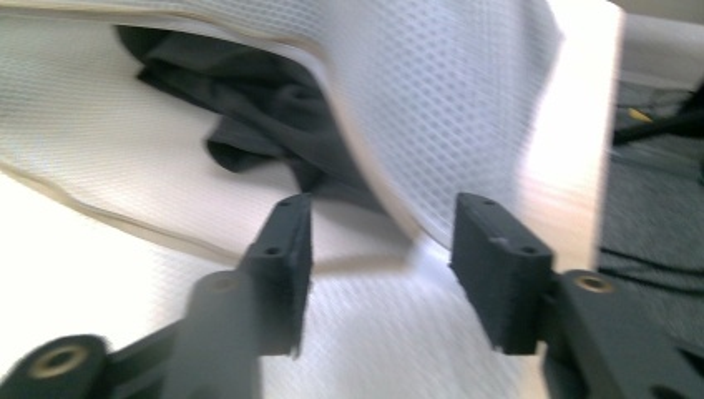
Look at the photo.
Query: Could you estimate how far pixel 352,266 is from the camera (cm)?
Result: 18.9cm
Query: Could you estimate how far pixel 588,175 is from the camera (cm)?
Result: 22.6cm
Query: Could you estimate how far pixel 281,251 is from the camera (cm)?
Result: 7.3cm
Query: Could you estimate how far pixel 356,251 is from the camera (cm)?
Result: 19.3cm
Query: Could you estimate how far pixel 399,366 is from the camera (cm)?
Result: 16.2cm
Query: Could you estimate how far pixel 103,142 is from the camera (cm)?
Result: 24.5cm
